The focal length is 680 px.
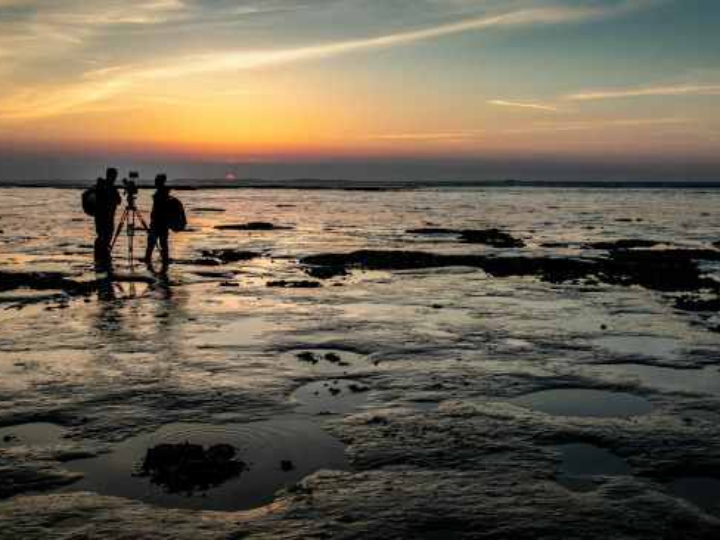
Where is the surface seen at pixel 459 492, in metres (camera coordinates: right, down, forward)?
(1.06, 2.35, 7.17)

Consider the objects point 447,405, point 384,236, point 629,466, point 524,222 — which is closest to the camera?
point 629,466

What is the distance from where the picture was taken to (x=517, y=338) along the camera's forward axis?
1497 cm

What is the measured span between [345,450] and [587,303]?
523 inches

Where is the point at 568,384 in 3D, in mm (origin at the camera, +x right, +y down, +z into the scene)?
(3549, 1944, 11411)

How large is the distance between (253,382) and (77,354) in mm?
3967

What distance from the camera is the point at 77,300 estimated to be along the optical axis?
1938 centimetres

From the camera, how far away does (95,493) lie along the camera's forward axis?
23.8ft

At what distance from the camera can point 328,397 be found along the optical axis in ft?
35.3

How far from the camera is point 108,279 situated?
2347cm

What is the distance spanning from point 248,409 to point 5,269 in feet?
65.3

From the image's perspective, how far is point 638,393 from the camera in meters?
10.9

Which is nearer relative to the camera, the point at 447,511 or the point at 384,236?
the point at 447,511

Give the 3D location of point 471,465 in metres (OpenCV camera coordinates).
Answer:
(1.31, 2.29, 7.94)

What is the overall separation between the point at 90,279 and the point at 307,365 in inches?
530

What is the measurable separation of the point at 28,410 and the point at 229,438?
127 inches

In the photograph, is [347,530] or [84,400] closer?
[347,530]

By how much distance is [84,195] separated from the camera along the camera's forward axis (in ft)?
87.3

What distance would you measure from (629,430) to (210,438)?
5591 mm

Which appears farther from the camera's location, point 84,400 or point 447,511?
point 84,400

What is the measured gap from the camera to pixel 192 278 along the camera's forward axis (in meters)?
24.4

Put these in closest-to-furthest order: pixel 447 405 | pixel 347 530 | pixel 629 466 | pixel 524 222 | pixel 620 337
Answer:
1. pixel 347 530
2. pixel 629 466
3. pixel 447 405
4. pixel 620 337
5. pixel 524 222

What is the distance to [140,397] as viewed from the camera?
10604 mm
